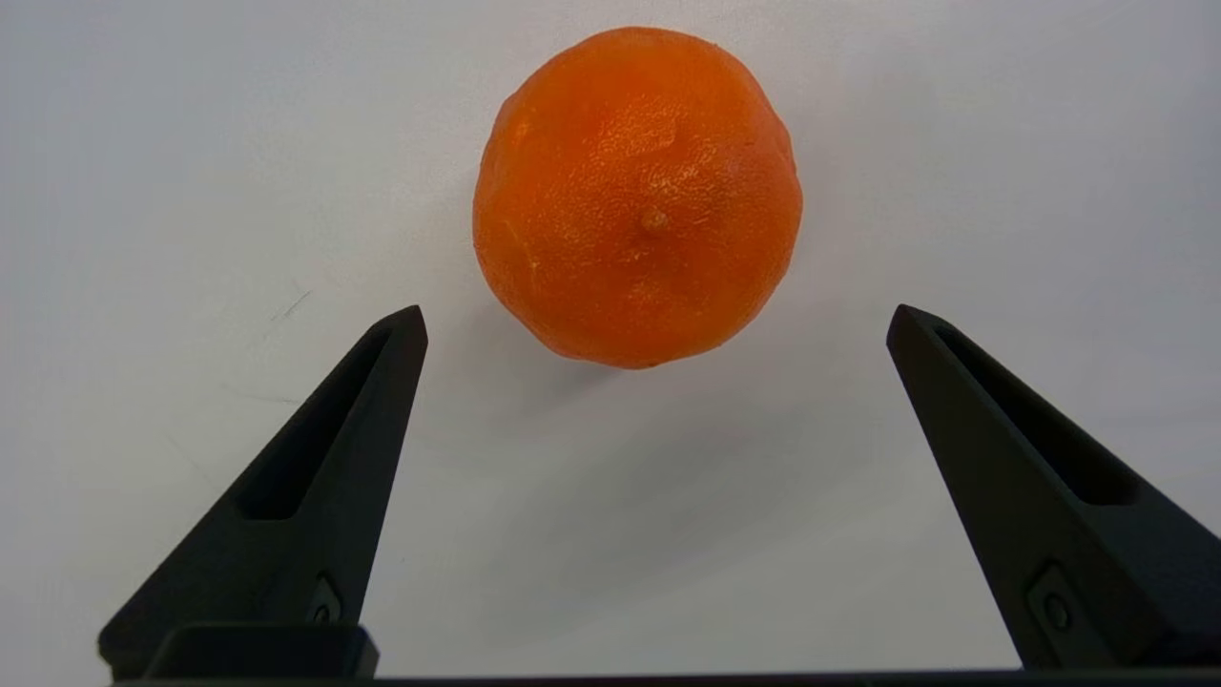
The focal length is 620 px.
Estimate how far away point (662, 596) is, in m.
0.22
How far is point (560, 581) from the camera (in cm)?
22.4
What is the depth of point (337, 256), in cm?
19.4
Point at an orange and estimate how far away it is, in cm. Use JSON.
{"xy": [637, 189], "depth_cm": 11.1}
